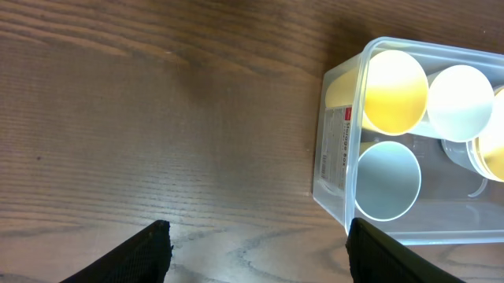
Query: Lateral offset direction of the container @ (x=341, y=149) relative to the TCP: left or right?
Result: right
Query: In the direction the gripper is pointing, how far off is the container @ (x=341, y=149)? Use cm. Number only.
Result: 13.0
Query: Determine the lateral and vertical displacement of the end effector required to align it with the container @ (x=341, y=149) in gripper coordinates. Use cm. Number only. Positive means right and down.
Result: [7.5, 3.0]
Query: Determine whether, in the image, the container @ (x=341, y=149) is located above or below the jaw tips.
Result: above
